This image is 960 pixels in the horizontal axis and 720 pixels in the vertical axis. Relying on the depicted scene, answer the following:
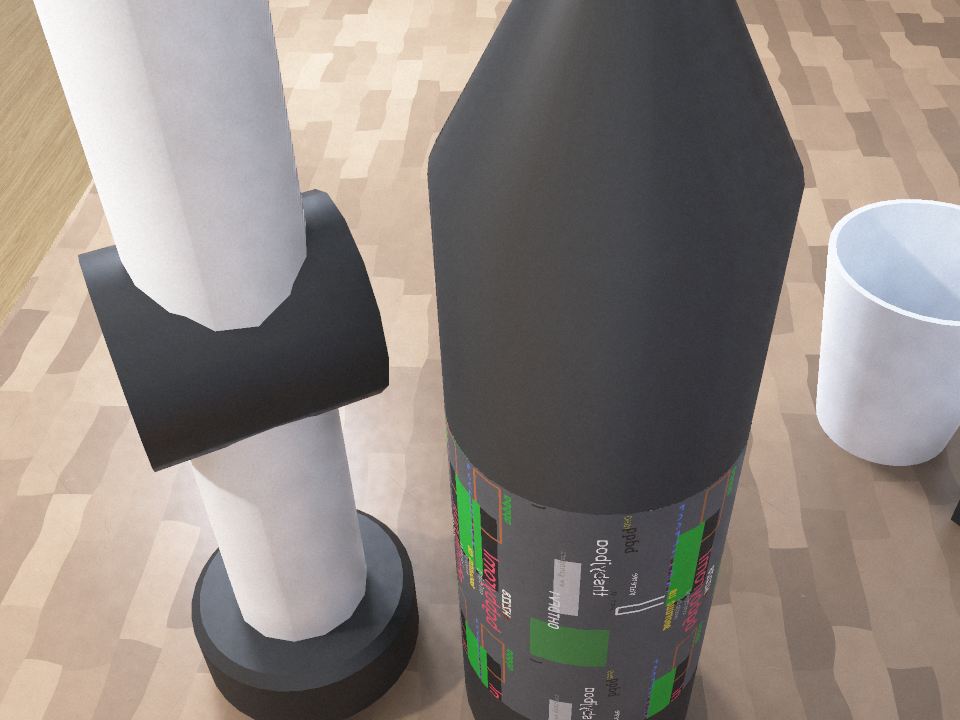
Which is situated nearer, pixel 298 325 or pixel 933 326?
pixel 298 325

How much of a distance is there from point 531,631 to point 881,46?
652mm

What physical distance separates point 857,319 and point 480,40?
0.48 meters

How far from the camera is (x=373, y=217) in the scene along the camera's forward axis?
0.63 meters

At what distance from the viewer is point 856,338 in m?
0.43

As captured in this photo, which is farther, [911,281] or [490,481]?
[911,281]

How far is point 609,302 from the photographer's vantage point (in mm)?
210

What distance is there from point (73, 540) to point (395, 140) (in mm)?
363

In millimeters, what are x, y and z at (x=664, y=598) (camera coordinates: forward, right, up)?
(290, 53, -69)

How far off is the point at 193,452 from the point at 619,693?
0.503 feet

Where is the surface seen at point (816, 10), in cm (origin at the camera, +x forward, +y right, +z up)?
(83.4, 27.9, 29.0)

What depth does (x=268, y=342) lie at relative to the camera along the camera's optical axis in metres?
0.27

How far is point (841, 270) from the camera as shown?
16.60 inches

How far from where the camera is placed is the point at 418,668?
15.73 inches

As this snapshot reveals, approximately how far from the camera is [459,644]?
40.7 centimetres

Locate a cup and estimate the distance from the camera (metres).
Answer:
[884,346], 0.417 metres

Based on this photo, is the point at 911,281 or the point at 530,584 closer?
the point at 530,584

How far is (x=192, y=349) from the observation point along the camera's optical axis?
0.869 feet
